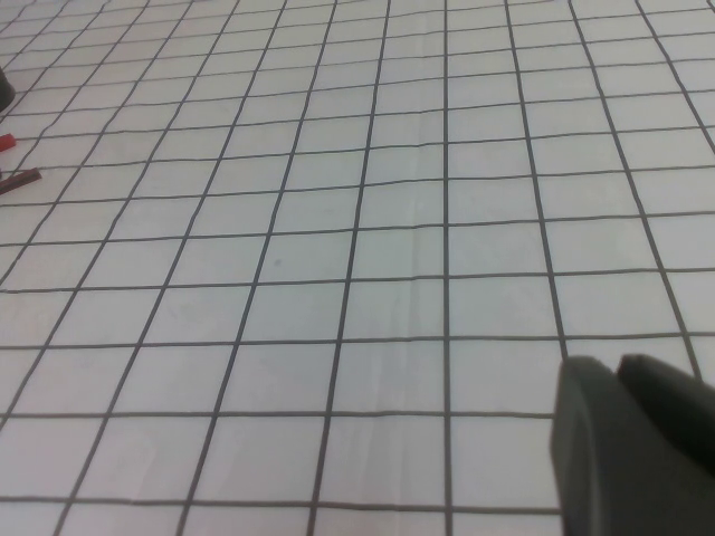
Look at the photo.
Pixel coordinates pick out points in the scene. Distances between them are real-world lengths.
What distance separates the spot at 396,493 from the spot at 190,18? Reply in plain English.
Roughly 529 mm.
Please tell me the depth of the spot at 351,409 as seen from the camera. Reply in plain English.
Depth: 286 mm.
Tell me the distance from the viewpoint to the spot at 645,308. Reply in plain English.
The spot at 645,308 sits about 295 mm away.
